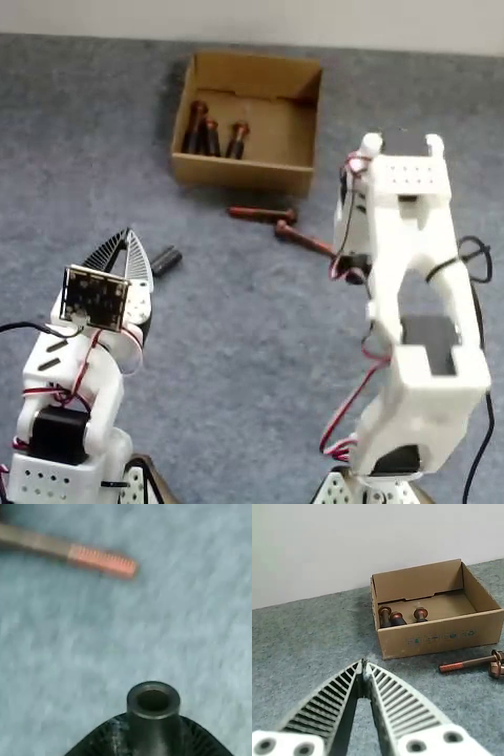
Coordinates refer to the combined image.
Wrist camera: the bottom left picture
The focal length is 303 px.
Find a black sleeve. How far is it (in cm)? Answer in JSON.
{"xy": [152, 723], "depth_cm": 9.7}
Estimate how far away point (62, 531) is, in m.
0.133
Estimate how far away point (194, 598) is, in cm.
15.2
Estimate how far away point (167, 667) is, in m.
0.175
